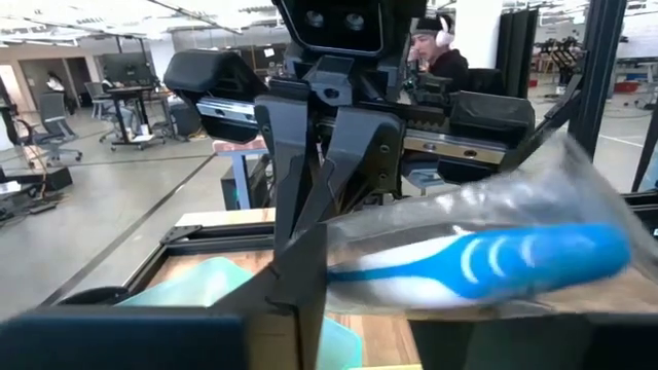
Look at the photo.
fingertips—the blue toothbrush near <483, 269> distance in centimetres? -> 4.8 cm.
